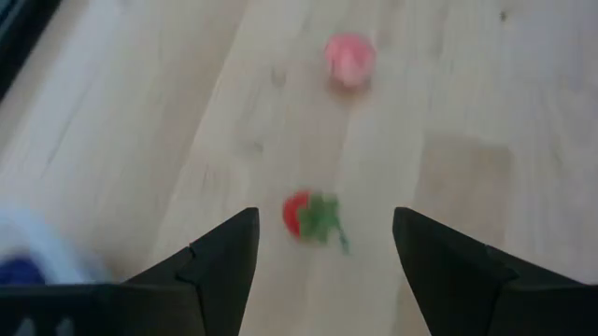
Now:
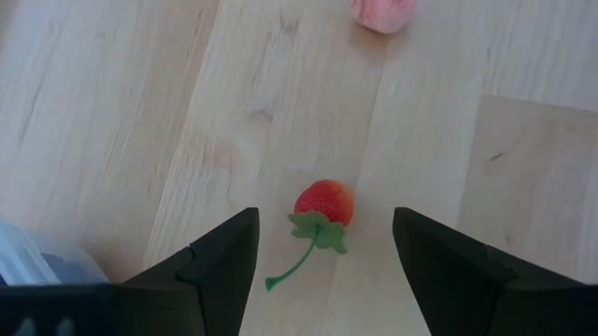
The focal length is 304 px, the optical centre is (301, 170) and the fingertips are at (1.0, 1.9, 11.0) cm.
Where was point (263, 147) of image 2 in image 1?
[255, 169]
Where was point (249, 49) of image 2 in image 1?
[246, 93]
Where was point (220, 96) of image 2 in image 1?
[221, 128]
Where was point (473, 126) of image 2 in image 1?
[419, 155]
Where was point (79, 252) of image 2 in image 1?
[88, 254]
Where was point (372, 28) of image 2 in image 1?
[341, 81]
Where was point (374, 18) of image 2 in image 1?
[342, 74]
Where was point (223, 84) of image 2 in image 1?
[224, 119]
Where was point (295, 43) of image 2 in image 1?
[283, 90]
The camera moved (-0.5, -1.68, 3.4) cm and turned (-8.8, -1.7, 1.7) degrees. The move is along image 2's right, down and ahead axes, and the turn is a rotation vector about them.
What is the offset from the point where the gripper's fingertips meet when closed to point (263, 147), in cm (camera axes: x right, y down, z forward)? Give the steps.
In image 1: (255, 169)
Lens distortion: small
Corrected for the turn = (255, 169) rotated by (8.8, 1.7, -1.7) degrees = (263, 123)
Disparity in y = 123 − 147 = -24 px
Pixels from centre = 123 − 170 = -47 px
Depth = (focal length × move down − pixels from centre × move ahead) ÷ disparity = (304 × (-1.68) − (-47) × 3.4) ÷ (-24) = (-510.72 − (-159.8)) ÷ (-24) = -350.92 ÷ (-24) = 14.6 cm
Right of the camera = (x − centre x) × depth ÷ focal length = (263 − 301) × 14.6 ÷ 304 = -1.8 cm
Down from the camera = (y − centre y) × depth ÷ focal length = (147 − 170) × 14.6 ÷ 304 = -1.1 cm
Offset = (right, down, depth) − fingertips = (-1.8, -1.1, 14.6) − (1.0, 1.9, 11.0) = (-2.8, -3.0, 3.6) cm
Between the fingers? no
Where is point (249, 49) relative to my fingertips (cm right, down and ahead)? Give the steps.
In image 1: (246, 93)
Lens distortion: small
Corrected for the turn = (246, 93) rotated by (8.8, 1.7, -1.7) degrees = (250, 43)
Disparity in y = 43 − 49 = -6 px, too small to triangulate
Depth by eye ≈ 15.7 cm
Right of the camera ≈ -2.7 cm
Down from the camera ≈ -6.4 cm
Offset = (right, down, depth) − fingertips = (-2.7, -6.4, 15.7) − (1.0, 1.9, 11.0) = (-3.7, -8.3, 4.7) cm
Between the fingers? no
